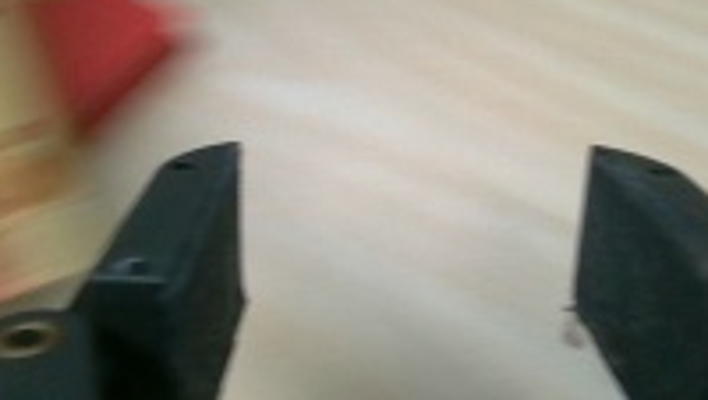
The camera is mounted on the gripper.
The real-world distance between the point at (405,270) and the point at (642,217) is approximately 6.1 cm.
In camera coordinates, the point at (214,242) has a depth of 8.6 cm.
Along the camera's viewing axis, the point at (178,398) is 7.4 cm out.
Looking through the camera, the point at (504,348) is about 13.1 cm away.
